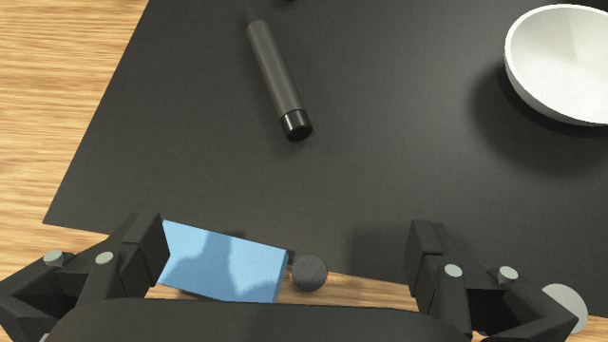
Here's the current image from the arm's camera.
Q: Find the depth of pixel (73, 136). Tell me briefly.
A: 0.233 metres from the camera.
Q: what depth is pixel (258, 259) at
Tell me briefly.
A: Estimated at 0.175 metres.
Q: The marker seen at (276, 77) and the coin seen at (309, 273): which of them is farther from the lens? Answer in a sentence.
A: The marker is the more distant one.
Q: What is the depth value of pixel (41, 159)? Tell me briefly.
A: About 0.227 metres.
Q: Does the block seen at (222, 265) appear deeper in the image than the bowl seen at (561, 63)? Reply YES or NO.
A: NO
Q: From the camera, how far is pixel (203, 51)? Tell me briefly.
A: Somewhere near 0.258 metres.
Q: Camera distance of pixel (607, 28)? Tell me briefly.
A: Estimated at 0.226 metres.
